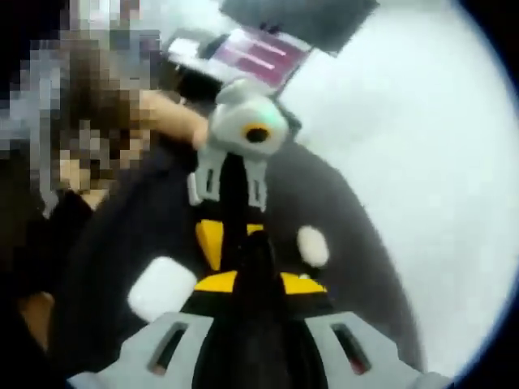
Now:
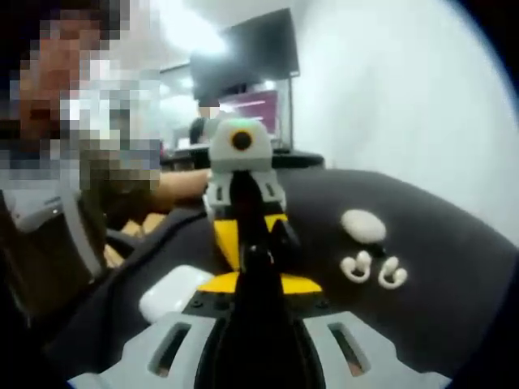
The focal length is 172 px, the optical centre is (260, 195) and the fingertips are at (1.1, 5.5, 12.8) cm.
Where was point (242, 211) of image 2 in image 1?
[227, 208]
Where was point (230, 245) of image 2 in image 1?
[214, 250]
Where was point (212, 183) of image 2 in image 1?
[204, 161]
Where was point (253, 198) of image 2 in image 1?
[240, 194]
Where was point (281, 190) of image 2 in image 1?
[264, 192]
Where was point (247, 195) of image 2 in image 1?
[236, 189]
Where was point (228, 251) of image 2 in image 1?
[210, 254]
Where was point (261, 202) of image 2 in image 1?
[247, 204]
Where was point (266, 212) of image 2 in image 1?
[249, 219]
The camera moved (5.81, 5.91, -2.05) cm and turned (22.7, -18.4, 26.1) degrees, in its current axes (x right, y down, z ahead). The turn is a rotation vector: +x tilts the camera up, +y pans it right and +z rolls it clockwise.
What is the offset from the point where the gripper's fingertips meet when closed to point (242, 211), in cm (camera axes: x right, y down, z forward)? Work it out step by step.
In image 1: (227, 208)
Lens distortion: small
With the camera's turn undone = (227, 208) rotated by (-22.7, 18.4, -26.1) degrees = (308, 283)
Parallax in y = 283 - 211 = 72 px
Pixels from centre = 283 - 195 = 88 px
Depth = (focal length · move down - pixels from centre · move ahead) / parallax = (172 · 5.91 - 88 · (-2.05)) / 72 = (1016.52 - (-180.4)) / 72 = 1196.92 / 72 = 16.6 cm
Right of the camera = (x - centre x) · depth / focal length = (242 - 260) · 16.6 / 172 = -1.7 cm
Down from the camera = (y - centre y) · depth / focal length = (211 - 195) · 16.6 / 172 = 1.5 cm
Offset = (right, down, depth) - fingertips = (-1.7, 1.5, 16.6) - (1.1, 5.5, 12.8) = (-2.8, -4.0, 3.8) cm
Between the fingers? no
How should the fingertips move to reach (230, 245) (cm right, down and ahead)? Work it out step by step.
In image 1: (214, 250)
Lens distortion: small
With the camera's turn undone = (214, 250) rotated by (-22.7, 18.4, -26.1) degrees = (319, 345)
Parallax in y = 345 - 245 = 100 px
Pixels from centre = 345 - 195 = 150 px
Depth = (focal length · move down - pixels from centre · move ahead) / parallax = (172 · 5.91 - 150 · (-2.05)) / 100 = (1016.52 - (-307.5)) / 100 = 1324.02 / 100 = 13.2 cm
Right of the camera ≈ -2.4 cm
Down from the camera ≈ 4.0 cm
Offset = (right, down, depth) - fingertips = (-2.4, 4.0, 13.2) - (1.1, 5.5, 12.8) = (-3.5, -1.5, 0.4) cm
Between the fingers? maybe
